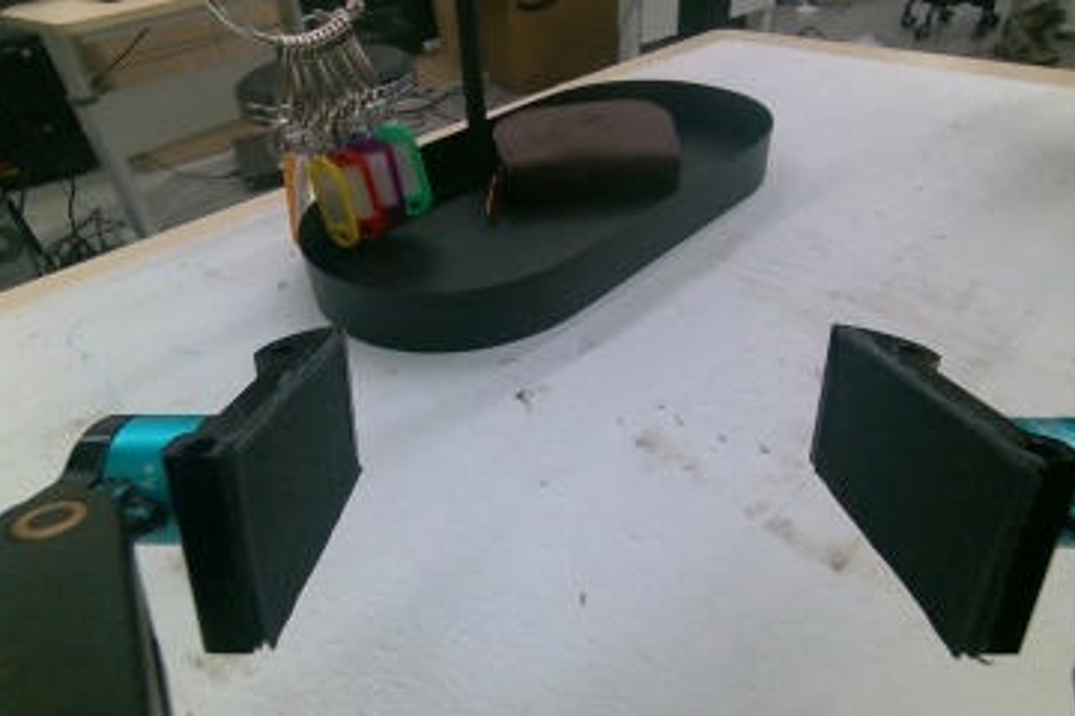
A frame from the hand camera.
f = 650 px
(1) Distance of the brown leather pouch at (586, 150) from the lens, in mm?
Solution: 363
(2) narrower than 50 millimeters, the brown leather pouch at (586, 150)?
Solution: nope
